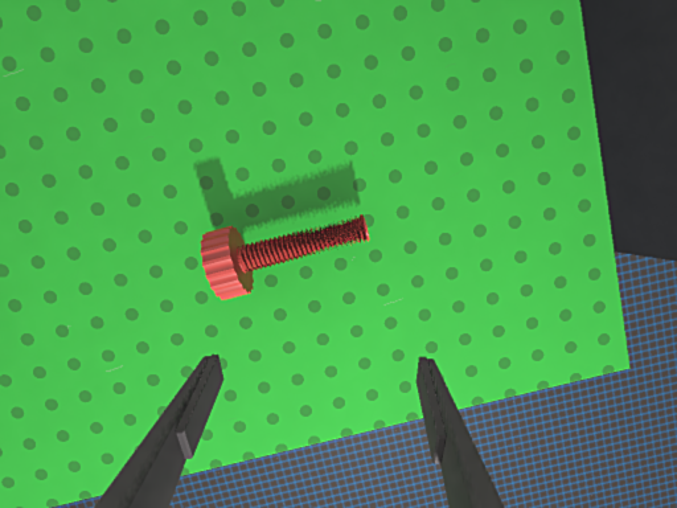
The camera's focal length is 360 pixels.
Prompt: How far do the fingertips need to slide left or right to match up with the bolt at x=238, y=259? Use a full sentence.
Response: Seen from the wrist camera, the bolt at x=238, y=259 is offset from the fingertips by 63 millimetres left.

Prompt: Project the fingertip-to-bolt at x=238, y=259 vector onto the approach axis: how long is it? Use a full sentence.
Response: Counting only the direction the gripper points, the bolt at x=238, y=259 is ahead of the jaw tips by 122 millimetres.

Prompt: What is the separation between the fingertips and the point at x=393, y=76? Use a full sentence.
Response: The straight-line distance between the gripper tips and the point at x=393, y=76 is 223 millimetres.

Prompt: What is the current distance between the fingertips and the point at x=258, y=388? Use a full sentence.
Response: From the end effector fingertips to the point at x=258, y=388 it is 192 millimetres.

